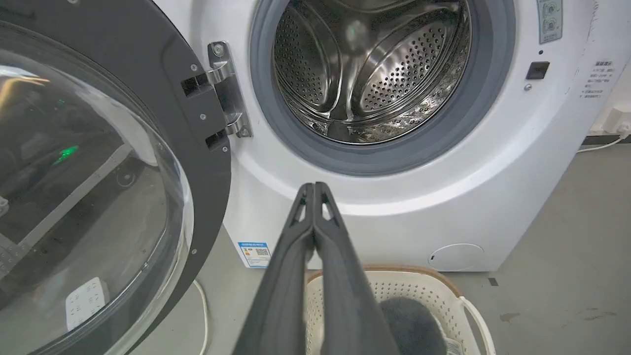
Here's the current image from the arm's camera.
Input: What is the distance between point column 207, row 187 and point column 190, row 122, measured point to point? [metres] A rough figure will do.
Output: I get 0.09 m.
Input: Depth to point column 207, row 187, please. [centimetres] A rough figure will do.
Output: Approximately 34 cm.
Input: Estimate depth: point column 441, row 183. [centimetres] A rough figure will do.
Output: The depth is 42 cm.
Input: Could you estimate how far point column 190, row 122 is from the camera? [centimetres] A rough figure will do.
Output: The depth is 29 cm.
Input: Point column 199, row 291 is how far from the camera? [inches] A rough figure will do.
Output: Roughly 25 in.
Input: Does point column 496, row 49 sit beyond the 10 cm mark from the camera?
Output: Yes
